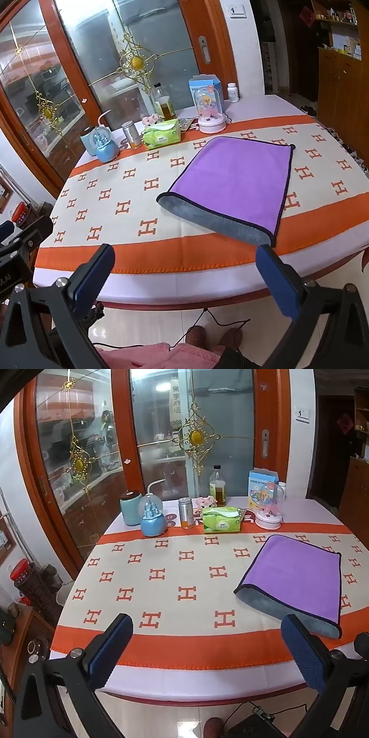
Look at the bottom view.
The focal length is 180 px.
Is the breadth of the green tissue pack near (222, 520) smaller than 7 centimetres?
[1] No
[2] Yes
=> 1
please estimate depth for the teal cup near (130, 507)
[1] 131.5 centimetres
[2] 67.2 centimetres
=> 2
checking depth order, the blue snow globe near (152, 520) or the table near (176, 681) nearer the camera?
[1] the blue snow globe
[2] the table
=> 2
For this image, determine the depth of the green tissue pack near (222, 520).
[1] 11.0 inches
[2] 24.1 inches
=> 2
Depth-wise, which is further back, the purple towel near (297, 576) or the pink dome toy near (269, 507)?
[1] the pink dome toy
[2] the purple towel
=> 1
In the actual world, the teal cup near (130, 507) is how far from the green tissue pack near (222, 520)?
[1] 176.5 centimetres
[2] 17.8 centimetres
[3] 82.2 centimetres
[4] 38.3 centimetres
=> 4
